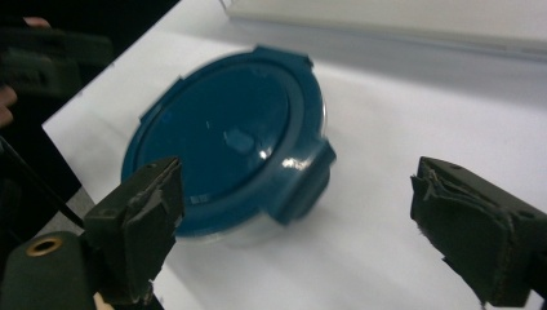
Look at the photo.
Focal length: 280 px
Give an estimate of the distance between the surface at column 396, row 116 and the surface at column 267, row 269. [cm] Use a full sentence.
Measured point to point, the surface at column 396, row 116 and the surface at column 267, row 269 are 15 cm apart.
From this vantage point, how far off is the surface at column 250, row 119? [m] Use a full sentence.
The surface at column 250, row 119 appears at a camera distance of 0.17 m.
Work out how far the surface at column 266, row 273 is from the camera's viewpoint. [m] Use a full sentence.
The distance from the camera to the surface at column 266, row 273 is 0.19 m.
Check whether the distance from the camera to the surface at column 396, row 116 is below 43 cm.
Yes
